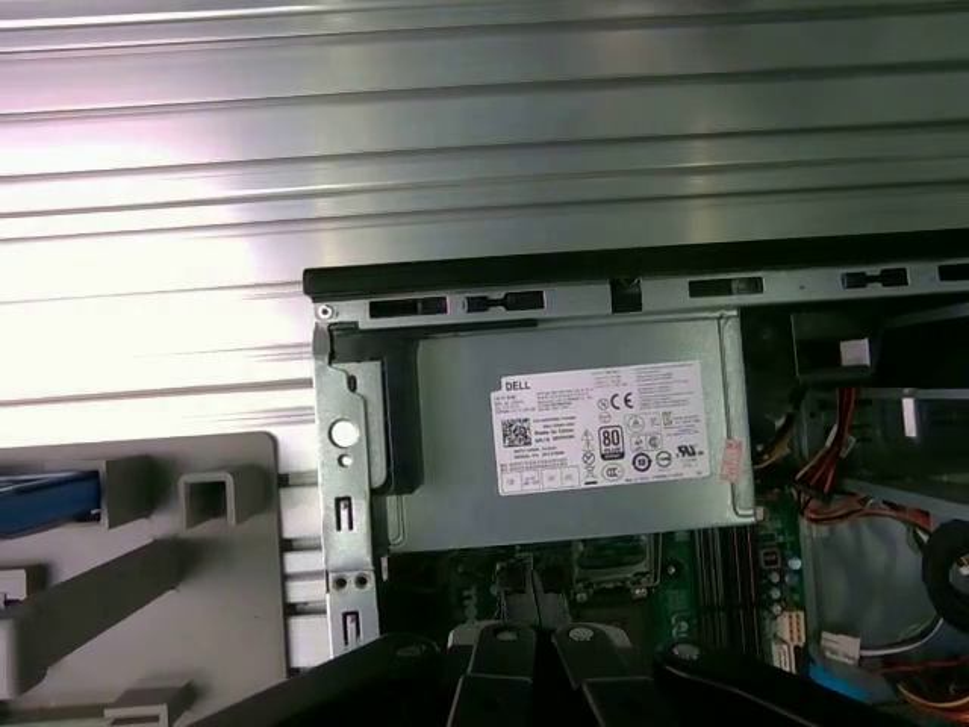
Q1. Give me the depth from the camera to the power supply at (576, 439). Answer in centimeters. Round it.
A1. Around 22 centimeters

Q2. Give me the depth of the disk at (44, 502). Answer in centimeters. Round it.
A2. Around 28 centimeters

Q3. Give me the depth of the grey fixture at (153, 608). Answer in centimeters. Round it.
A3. Around 36 centimeters

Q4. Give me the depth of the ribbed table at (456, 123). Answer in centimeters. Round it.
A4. Around 38 centimeters

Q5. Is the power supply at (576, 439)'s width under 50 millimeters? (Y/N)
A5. N

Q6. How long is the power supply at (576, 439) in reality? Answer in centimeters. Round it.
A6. Around 12 centimeters

